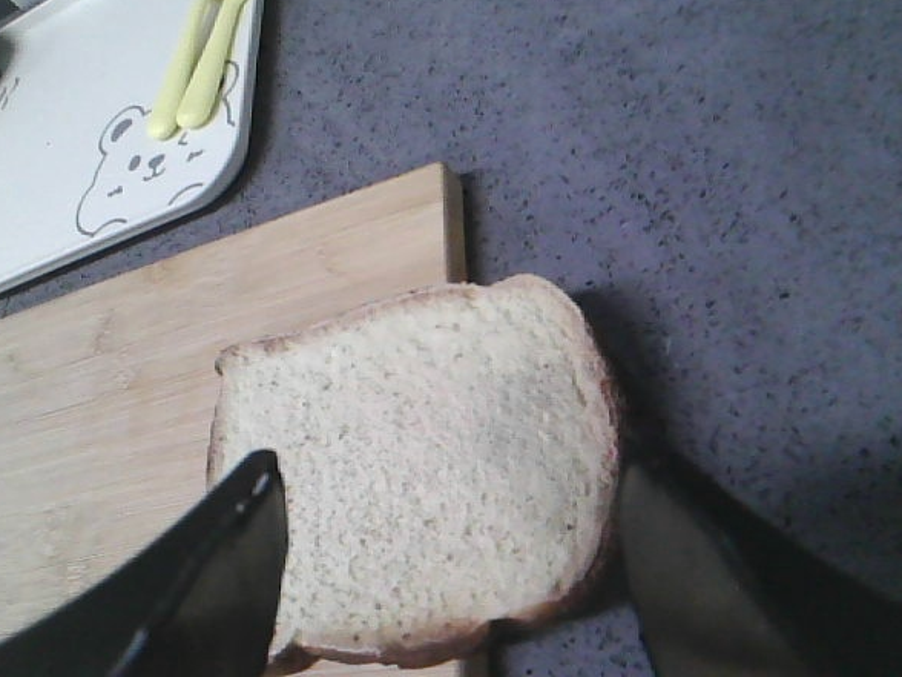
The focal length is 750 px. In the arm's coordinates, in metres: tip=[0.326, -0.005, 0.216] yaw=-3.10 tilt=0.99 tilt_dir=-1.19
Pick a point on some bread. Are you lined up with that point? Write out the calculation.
Bread: at (419, 447)
Going straight down, the gripper lands at: (653, 603)
Gap right in the image ≈ -0.052 m
Gap up in the image ≈ 0.042 m
Image right, in the arm's axes = (cos(yaw), sin(yaw)) = (cos(-3.10), sin(-3.10)) = (-0.999, -0.042)
Image up, in the arm's axes = (-sin(yaw), cos(yaw)) = (0.042, -0.999)
Move = gap right * image right + gap up * image up = -0.052 * (-0.999, -0.042) + 0.042 * (0.042, -0.999) = (0.054, -0.040) m
Target = tip + move = (0.326, -0.005) + (0.054, -0.040) = (0.380, -0.045) m
Distance to move = sqrt(0.054^2 + (-0.040)^2) = 0.067 m
Lined up (within 0.02 m)? 0.067 >= 0.02, so no
